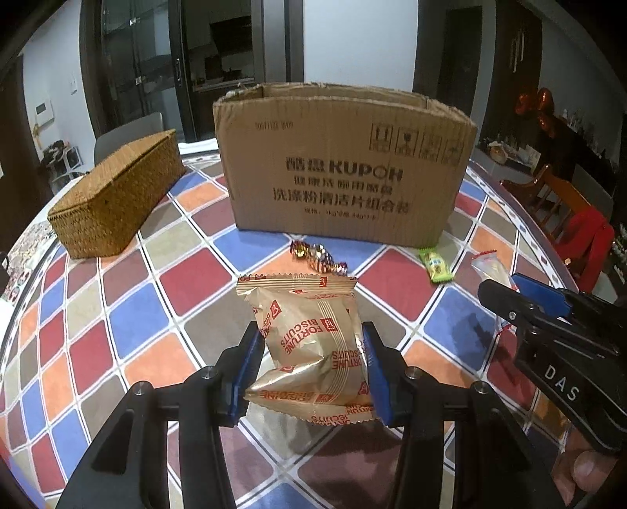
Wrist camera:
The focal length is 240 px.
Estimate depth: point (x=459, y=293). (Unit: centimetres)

21.3 cm.

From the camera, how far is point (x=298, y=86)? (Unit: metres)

0.255 m.

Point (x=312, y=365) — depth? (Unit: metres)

0.079 m.

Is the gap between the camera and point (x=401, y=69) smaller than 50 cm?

No.

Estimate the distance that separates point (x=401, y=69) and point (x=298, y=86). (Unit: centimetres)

115.2 cm.

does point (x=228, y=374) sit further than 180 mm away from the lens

No.

